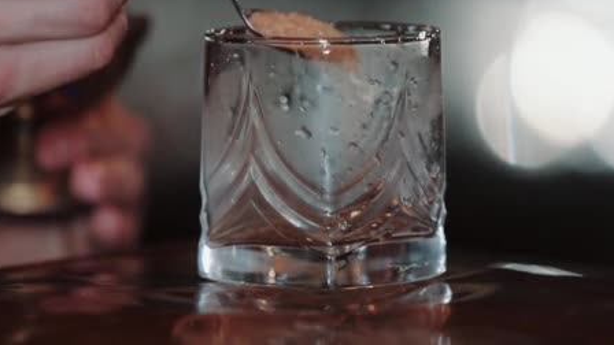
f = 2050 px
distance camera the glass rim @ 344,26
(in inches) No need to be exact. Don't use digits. twenty-eight inches
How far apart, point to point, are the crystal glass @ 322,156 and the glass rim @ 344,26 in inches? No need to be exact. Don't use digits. three inches
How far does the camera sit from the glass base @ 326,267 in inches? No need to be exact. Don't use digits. twenty-five inches
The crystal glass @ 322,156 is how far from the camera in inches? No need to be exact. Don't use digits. twenty-five inches
